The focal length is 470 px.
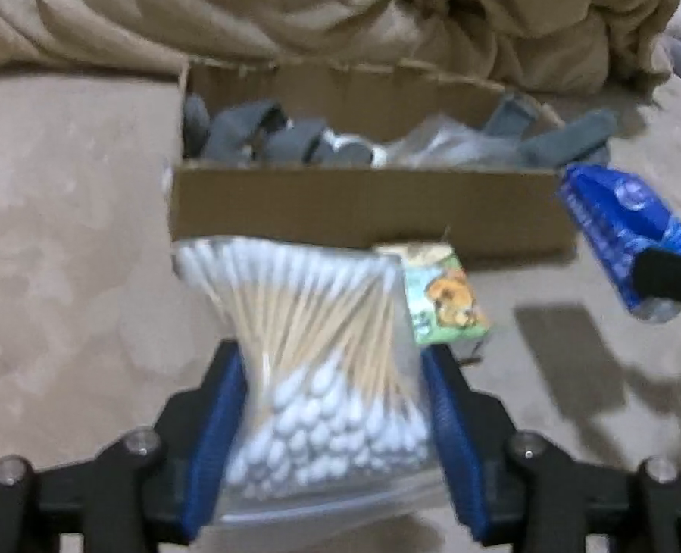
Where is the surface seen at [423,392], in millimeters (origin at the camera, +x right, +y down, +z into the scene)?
(21, 30, 116)

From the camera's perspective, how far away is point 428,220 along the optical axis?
237mm

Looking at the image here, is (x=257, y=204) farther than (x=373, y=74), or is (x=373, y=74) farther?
(x=373, y=74)

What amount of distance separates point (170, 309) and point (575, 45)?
0.56 metres

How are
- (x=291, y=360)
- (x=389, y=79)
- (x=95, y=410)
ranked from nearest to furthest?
(x=291, y=360)
(x=95, y=410)
(x=389, y=79)

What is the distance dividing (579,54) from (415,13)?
0.25m

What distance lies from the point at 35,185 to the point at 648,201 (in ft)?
1.17

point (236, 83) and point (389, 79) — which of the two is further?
point (389, 79)

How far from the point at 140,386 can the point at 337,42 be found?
35.4 centimetres

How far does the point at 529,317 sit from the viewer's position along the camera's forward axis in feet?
0.83

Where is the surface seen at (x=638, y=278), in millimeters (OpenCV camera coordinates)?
(116, 3, 155)

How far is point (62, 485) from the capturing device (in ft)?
0.22

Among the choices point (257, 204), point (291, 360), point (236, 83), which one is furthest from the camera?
point (236, 83)

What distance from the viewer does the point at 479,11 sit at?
0.44m

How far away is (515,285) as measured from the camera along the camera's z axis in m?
0.27

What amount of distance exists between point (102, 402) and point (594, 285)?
294 mm

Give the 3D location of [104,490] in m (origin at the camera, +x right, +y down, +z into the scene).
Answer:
(-0.038, 0.036, 0.064)

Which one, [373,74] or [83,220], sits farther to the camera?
[373,74]

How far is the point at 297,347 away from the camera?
0.11 m

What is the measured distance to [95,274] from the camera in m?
0.22

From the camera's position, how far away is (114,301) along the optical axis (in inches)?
8.20

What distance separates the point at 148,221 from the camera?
25.1cm

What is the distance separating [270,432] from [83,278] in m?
0.16
